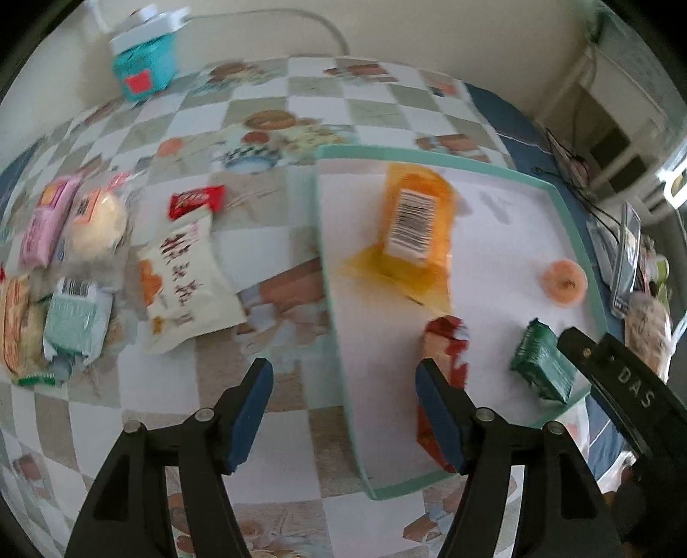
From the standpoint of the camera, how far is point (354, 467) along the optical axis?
5.43 inches

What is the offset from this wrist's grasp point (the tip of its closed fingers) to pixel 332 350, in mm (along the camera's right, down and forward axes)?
(-5, -1, 29)

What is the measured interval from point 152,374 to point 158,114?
29.3 cm

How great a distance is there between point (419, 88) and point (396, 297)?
330 millimetres

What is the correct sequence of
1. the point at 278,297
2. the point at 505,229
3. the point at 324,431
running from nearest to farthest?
the point at 324,431 < the point at 278,297 < the point at 505,229

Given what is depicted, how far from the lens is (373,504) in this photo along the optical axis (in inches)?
5.12

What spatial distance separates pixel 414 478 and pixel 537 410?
0.436 ft

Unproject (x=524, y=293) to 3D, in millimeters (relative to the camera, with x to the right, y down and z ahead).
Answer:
(164, -2, 197)

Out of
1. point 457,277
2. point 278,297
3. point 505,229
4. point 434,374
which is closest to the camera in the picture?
point 434,374

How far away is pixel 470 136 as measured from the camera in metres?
0.261

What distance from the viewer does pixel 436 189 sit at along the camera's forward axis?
0.518ft

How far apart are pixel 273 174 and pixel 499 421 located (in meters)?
0.215

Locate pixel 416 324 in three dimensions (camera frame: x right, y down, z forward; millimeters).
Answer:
(49, 19, 171)

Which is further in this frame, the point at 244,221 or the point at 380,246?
the point at 244,221

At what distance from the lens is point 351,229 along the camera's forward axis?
0.185m

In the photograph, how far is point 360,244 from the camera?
182 mm

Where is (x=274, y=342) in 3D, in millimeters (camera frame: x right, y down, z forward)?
(-41, 29, 155)

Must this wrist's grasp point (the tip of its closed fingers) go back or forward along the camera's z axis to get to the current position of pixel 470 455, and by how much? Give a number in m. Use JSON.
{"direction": "back", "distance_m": 0.071}

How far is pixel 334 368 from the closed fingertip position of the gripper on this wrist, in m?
0.028

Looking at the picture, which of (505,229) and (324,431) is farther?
(505,229)

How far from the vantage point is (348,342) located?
0.160 m

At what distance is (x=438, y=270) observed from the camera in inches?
5.67

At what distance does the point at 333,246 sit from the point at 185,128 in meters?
0.212

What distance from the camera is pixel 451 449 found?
69 mm

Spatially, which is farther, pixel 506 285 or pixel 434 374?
pixel 506 285

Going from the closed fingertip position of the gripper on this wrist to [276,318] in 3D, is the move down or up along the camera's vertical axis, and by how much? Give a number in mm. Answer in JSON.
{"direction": "up", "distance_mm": 20}
